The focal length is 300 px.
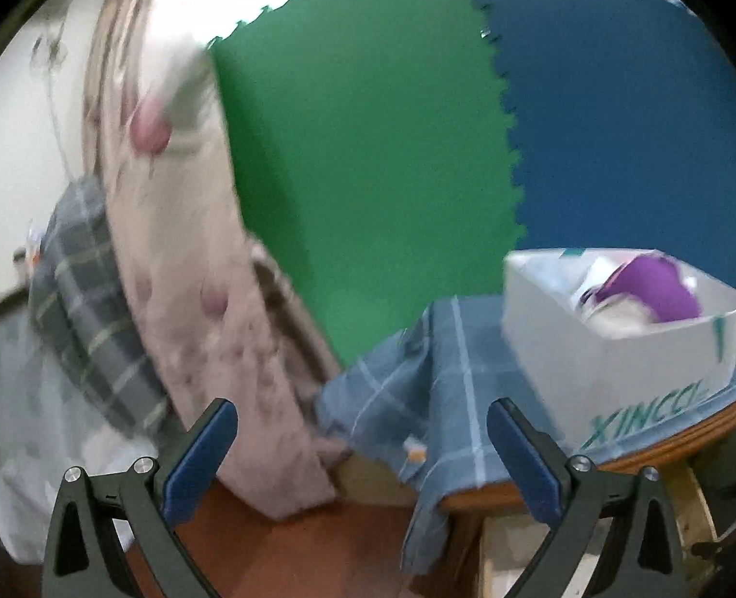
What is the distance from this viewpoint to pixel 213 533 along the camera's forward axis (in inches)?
20.50

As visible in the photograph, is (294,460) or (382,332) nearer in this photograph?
(294,460)

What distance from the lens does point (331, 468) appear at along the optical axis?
558 mm

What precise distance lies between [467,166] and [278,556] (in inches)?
37.38

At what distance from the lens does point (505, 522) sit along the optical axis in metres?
0.301

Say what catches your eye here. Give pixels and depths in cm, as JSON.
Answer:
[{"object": "white cardboard shoebox", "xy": [606, 353], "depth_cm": 14.3}, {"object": "curtain", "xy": [181, 257], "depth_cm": 45.8}]

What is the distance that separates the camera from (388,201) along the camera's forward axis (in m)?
0.582

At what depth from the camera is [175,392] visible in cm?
45.7

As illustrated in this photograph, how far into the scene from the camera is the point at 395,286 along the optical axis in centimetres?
63.5

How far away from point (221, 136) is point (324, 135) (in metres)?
0.214

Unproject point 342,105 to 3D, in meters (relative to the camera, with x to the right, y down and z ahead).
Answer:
(-0.050, -0.396, 0.513)

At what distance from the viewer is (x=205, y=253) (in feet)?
1.620

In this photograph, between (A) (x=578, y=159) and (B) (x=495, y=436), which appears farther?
(A) (x=578, y=159)

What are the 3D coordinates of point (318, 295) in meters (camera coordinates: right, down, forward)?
(-0.114, -0.008, 0.688)

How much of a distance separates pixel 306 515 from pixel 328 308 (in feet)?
1.762

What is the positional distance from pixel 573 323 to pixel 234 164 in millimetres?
737

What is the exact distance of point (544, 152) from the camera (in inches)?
17.72

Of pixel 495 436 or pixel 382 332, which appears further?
pixel 382 332
